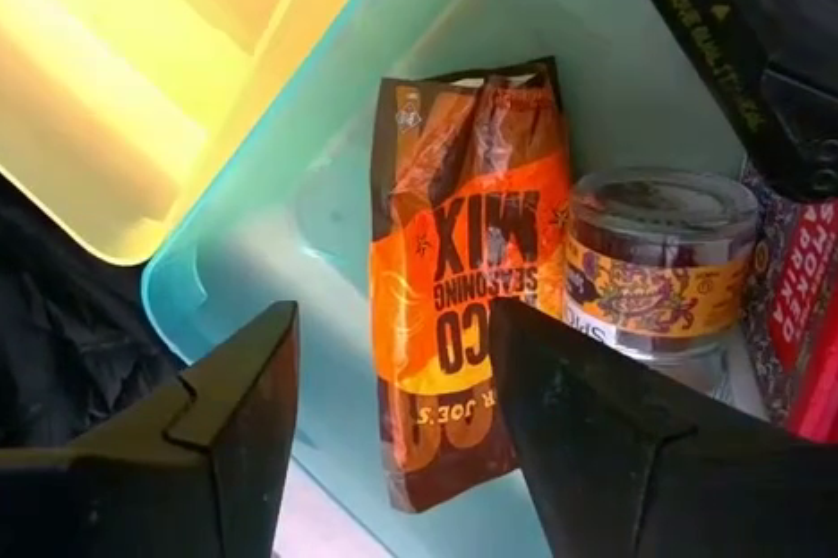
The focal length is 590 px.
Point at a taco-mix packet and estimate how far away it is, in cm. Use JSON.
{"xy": [471, 272], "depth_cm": 14.1}
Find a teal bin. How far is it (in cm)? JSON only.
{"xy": [251, 279], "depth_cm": 22.8}
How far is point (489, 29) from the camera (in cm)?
15.7
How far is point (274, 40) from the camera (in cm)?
18.8
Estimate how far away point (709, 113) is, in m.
0.14
